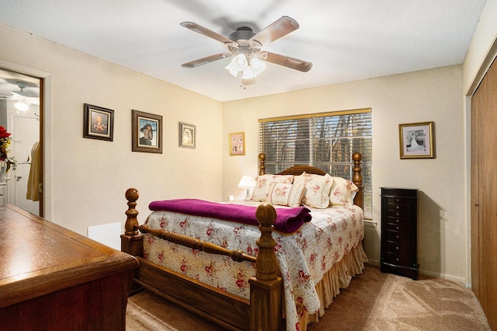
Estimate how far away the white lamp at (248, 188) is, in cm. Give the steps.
Opposite edges: (254, 175), (245, 199)
Actual span ≈ 40.4 cm
Apparent span = √((254 − 245)² + (199 − 175)²) = 26 px
Focal length ≈ 260 px
Depth = focal length × actual span / apparent span = 260 × 40.4 / 26 = 404.0 cm
